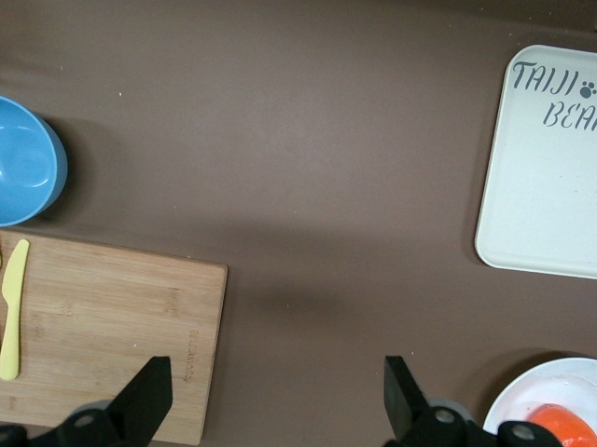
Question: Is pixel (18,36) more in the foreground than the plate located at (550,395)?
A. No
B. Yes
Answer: B

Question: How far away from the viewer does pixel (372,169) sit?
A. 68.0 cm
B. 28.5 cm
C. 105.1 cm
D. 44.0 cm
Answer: D

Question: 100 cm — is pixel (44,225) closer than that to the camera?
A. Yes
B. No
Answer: A

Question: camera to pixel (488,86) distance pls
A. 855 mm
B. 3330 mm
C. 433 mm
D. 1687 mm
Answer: C

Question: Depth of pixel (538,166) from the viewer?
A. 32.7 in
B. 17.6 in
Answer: B

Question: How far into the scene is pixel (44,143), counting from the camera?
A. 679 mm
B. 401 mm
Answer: B

